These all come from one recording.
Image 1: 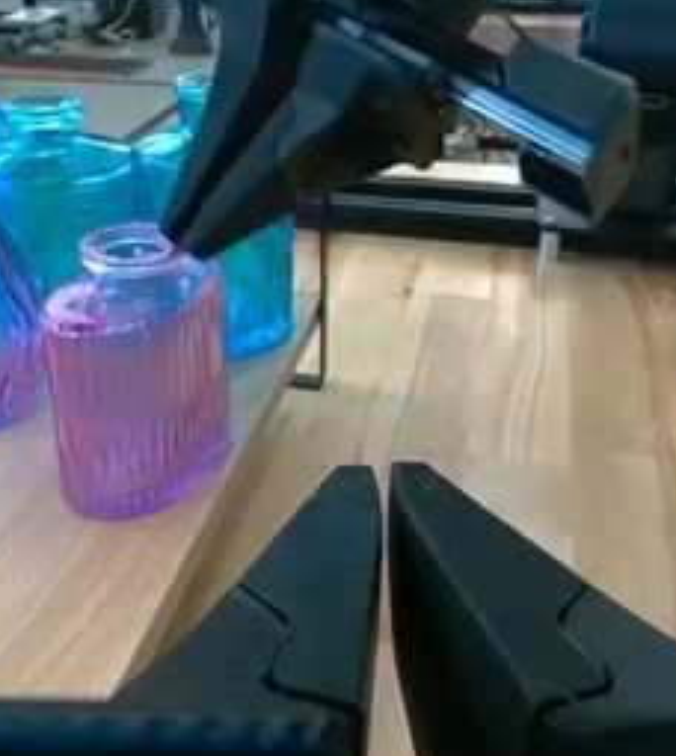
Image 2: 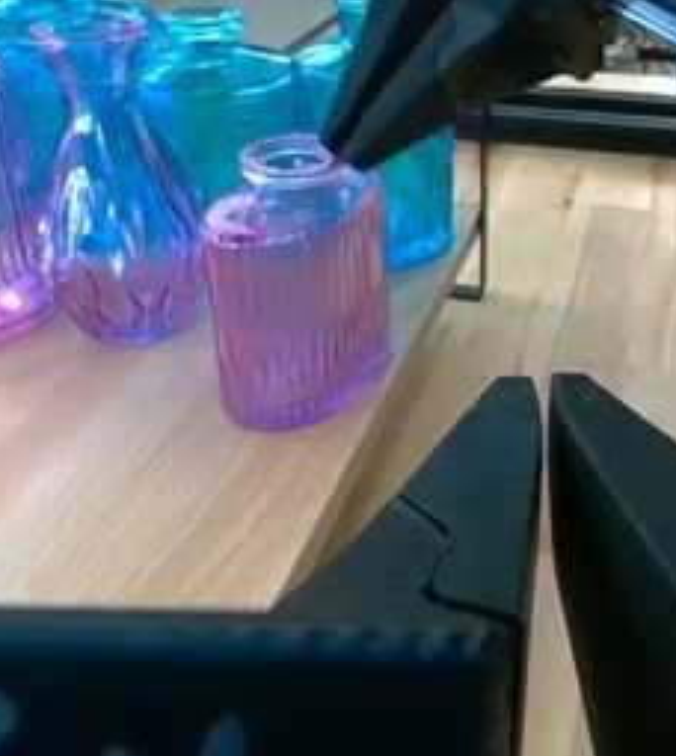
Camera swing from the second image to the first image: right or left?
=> right
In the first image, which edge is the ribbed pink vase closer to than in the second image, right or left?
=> left
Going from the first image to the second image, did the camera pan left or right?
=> left
